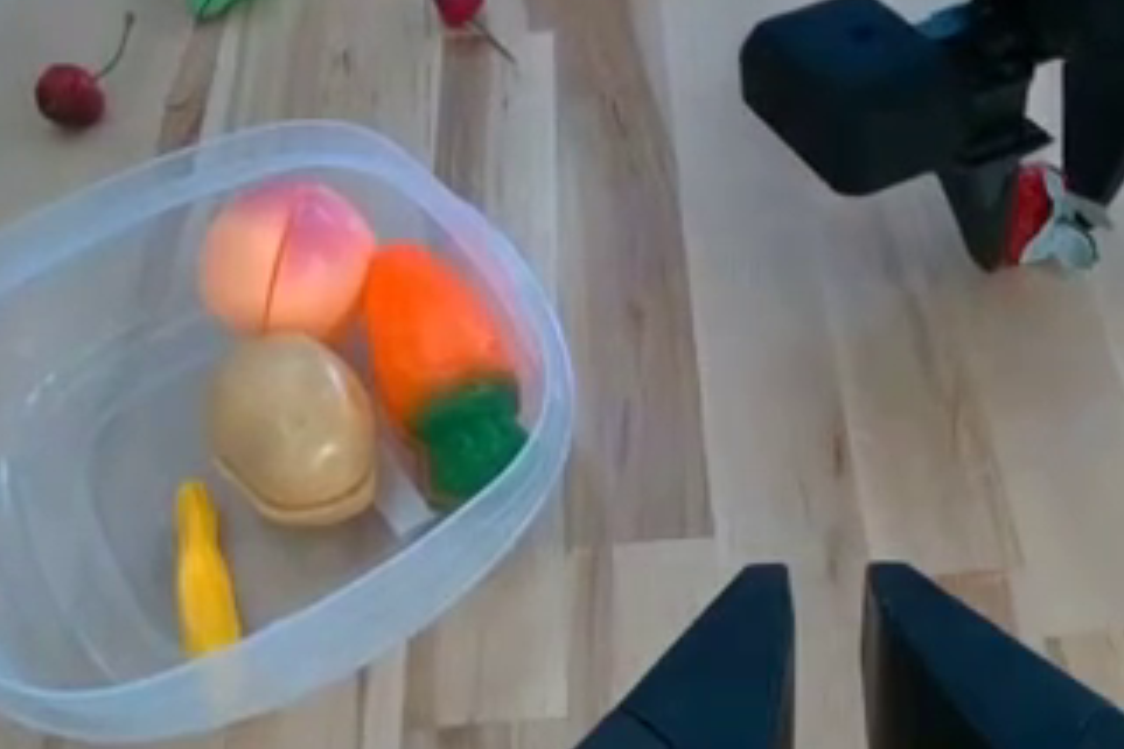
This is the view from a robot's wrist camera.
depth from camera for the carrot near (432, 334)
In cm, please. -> I'd say 32.1 centimetres.
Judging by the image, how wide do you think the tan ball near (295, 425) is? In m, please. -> 0.045 metres wide.
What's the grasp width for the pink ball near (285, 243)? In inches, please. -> Probably around 1.8 inches.
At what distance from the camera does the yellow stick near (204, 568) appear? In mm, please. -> Around 312 millimetres.
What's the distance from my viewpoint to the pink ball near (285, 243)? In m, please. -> That's 0.323 metres.
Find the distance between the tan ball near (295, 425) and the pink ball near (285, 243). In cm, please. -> I'd say 5.7 centimetres.
